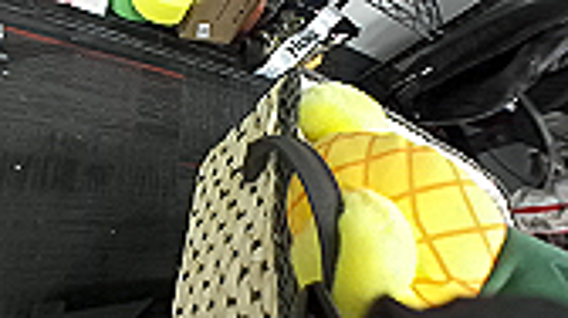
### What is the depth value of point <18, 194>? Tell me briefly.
I'd estimate 66.8 cm.

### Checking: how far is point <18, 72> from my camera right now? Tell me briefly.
I'd estimate 71.6 cm.

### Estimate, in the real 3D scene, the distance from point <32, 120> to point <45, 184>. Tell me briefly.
Straight line: 15.0 cm.

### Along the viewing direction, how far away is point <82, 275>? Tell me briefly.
I'd say 68.0 cm.

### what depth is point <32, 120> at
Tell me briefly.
It's roughly 68.9 cm from the lens.

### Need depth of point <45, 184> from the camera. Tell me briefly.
Its depth is about 69.3 cm.

